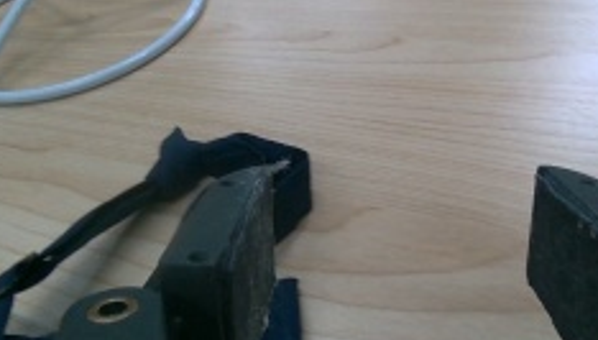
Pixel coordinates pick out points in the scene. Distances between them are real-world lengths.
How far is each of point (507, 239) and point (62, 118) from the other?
18.7 centimetres

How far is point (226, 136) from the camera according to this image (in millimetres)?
210

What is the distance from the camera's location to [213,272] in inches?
2.76

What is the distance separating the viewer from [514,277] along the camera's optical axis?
15.0cm

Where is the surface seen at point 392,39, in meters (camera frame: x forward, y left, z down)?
(0.242, -0.041, -0.057)

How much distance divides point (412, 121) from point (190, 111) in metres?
0.091

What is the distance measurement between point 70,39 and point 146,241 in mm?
153

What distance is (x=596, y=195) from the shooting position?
83 millimetres

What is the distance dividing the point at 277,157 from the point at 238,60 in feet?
0.276

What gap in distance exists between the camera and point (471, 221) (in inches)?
6.57

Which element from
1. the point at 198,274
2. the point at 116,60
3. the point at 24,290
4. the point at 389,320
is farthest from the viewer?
the point at 116,60

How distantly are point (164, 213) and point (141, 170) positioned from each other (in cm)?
2.7

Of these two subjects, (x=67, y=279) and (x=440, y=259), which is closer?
(x=440, y=259)

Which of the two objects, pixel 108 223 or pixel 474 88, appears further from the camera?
pixel 474 88

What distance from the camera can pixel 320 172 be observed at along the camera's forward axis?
194mm

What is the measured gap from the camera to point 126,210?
0.187 meters

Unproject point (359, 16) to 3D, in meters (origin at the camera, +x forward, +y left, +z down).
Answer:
(0.260, -0.029, -0.072)

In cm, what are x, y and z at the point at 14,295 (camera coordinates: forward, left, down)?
(16.7, 8.1, 3.6)

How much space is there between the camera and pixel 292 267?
0.552 feet

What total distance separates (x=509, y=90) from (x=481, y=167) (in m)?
0.043

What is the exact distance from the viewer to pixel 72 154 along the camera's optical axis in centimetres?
22.7

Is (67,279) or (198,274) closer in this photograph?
(198,274)

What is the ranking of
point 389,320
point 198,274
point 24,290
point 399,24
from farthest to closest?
point 399,24
point 24,290
point 389,320
point 198,274
